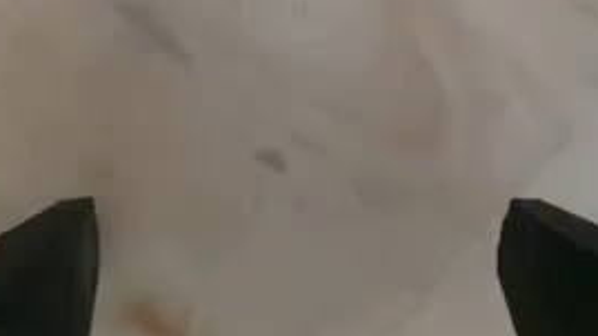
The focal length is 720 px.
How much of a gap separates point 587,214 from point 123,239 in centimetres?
7.7

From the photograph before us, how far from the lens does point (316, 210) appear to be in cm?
11.0

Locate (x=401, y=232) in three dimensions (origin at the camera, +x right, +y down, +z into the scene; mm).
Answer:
(16, 10, 116)

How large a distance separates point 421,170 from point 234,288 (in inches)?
1.33

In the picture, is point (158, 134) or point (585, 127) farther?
point (585, 127)

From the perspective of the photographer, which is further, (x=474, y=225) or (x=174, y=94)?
(x=474, y=225)

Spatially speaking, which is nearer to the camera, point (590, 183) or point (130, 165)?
point (130, 165)

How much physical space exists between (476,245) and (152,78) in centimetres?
5.9

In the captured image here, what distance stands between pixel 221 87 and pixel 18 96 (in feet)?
0.090

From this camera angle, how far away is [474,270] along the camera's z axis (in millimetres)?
122

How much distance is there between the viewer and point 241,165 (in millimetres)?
104

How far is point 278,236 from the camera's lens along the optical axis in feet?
0.357

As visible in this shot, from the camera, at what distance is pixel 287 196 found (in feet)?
0.353

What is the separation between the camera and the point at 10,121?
9.1 cm

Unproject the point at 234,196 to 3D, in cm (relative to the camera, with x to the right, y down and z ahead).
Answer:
(-1.0, 0.4, 10.5)

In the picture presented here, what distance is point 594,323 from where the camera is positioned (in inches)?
3.40

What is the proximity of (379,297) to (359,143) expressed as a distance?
2.5cm

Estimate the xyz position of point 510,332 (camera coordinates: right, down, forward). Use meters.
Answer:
(0.035, 0.027, 0.128)

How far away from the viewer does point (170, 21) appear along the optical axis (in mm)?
95

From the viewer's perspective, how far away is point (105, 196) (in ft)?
0.323

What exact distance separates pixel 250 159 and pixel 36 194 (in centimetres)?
3.0
